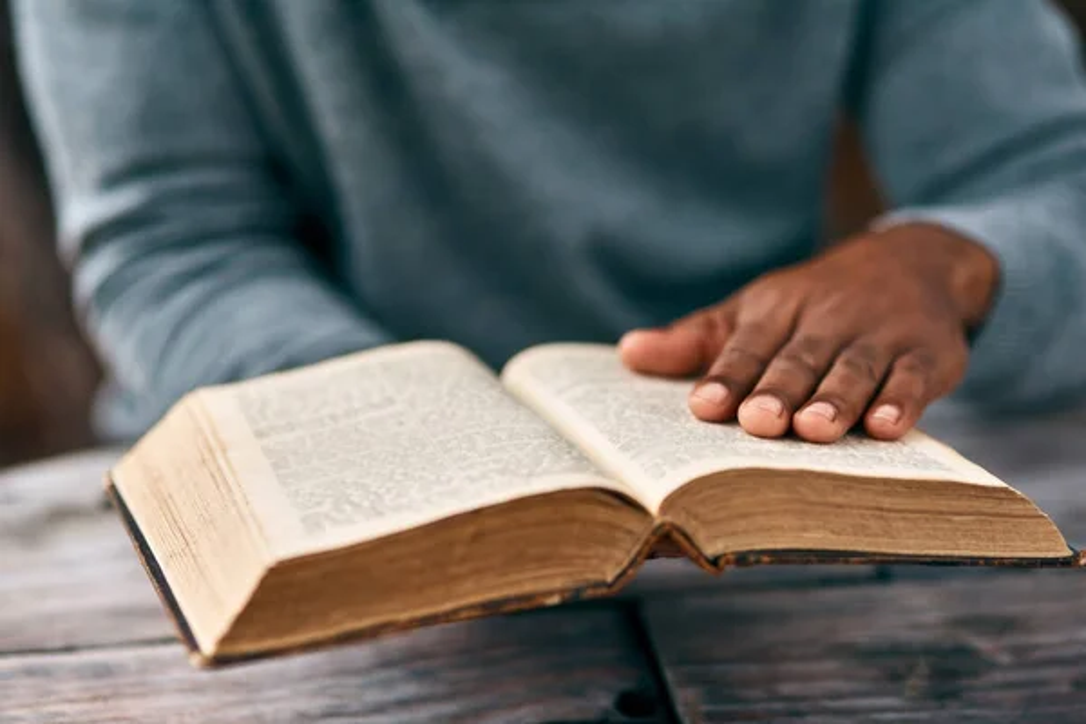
[request] Which has the larger depth value, the spot at pixel [875, 600] or the open book? Use a full sentence.
[reply] Comparing the spot at pixel [875, 600] with the open book, the object at greater depth is the spot at pixel [875, 600].
[request] Which has the larger depth value, the spot at pixel [782, 469] or the spot at pixel [241, 348]? Use a full sentence.
[reply] Comparing the spot at pixel [782, 469] with the spot at pixel [241, 348], the object at greater depth is the spot at pixel [241, 348].
[request] Checking: how far is the spot at pixel [618, 509] from my camera right now? Use mm. Roughly is fine. Use a full sentence.
[reply] The camera sees the spot at pixel [618, 509] at a depth of 505 millimetres.
